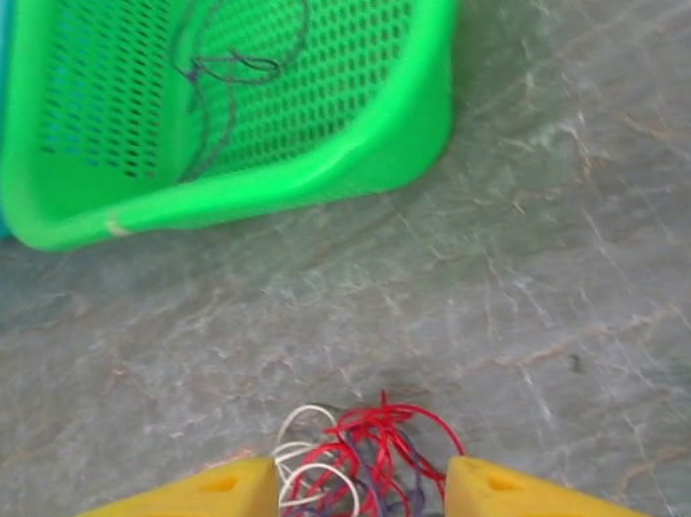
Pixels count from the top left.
what move, relative to the hand itself, reaches the green basket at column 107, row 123
(in centimeters)
Answer:
15.8 to the left, 2.2 up, 26.5 forward
